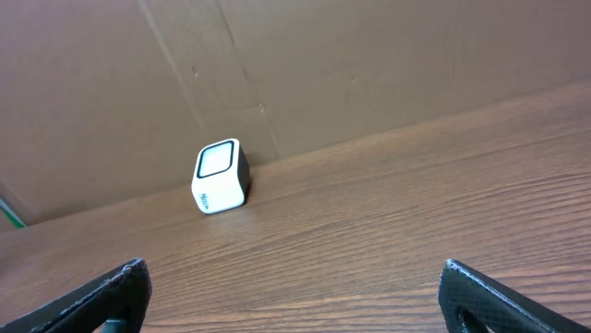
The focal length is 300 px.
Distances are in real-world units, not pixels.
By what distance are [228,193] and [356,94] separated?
305 mm

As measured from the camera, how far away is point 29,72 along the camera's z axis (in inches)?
25.83

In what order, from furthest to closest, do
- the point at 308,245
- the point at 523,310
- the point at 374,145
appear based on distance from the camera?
the point at 374,145 → the point at 308,245 → the point at 523,310

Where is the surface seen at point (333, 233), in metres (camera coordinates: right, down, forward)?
(0.053, 0.088, 0.386)

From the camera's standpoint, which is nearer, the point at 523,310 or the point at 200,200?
the point at 523,310

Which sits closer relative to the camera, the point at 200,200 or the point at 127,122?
the point at 200,200

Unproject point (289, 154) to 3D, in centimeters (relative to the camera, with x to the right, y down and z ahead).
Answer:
(-0.7, -2.5, 65.8)

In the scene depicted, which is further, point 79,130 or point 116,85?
point 79,130

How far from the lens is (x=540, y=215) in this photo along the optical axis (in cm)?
30.3

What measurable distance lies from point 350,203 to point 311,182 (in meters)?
0.105

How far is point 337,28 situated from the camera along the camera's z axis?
0.528 meters

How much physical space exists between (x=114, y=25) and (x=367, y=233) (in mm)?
605

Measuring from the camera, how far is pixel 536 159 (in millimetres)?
377

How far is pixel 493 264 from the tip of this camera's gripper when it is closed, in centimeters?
26.4

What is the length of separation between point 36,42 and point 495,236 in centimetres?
87.0

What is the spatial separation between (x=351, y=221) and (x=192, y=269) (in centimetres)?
23.1

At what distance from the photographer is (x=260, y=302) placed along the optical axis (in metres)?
0.327

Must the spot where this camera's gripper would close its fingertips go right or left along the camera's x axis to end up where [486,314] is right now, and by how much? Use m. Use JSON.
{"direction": "right", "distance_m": 0.047}

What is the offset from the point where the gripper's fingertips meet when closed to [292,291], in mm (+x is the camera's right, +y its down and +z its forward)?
(0, 103, 231)

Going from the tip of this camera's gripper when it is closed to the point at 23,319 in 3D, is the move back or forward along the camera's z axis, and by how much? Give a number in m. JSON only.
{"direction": "back", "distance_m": 0.035}

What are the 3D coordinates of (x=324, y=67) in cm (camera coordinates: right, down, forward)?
(6.0, -18.3, 56.4)

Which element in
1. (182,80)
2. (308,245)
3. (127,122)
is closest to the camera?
(308,245)

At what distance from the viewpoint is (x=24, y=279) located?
0.566 m

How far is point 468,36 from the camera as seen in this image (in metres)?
0.506

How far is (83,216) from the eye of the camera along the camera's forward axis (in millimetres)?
761

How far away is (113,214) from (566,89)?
37.35 inches

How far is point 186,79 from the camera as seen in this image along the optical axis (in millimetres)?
611
